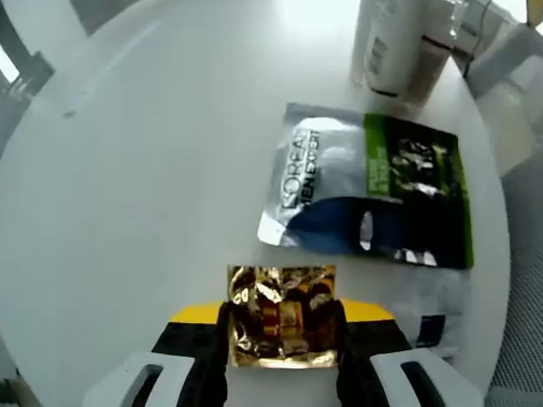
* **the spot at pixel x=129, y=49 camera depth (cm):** 29.8
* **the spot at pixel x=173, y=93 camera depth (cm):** 20.8
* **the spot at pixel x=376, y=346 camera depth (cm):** 6.2
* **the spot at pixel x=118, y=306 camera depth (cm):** 13.0
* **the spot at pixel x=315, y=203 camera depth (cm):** 14.3
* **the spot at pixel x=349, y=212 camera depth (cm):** 13.8
